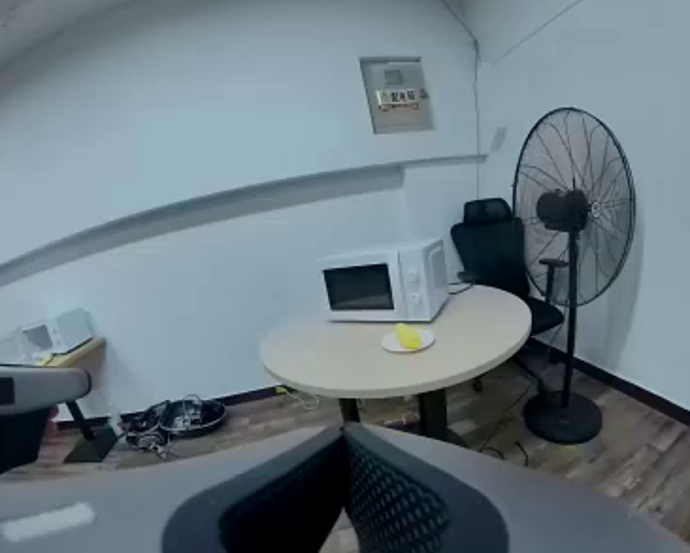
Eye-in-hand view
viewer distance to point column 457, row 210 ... 1.9 m
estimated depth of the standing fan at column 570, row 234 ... 1.0 m
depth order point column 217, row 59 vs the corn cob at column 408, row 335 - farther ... Point column 217, row 59
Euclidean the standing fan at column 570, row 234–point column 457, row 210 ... 1.0 m
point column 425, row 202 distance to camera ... 1.9 m
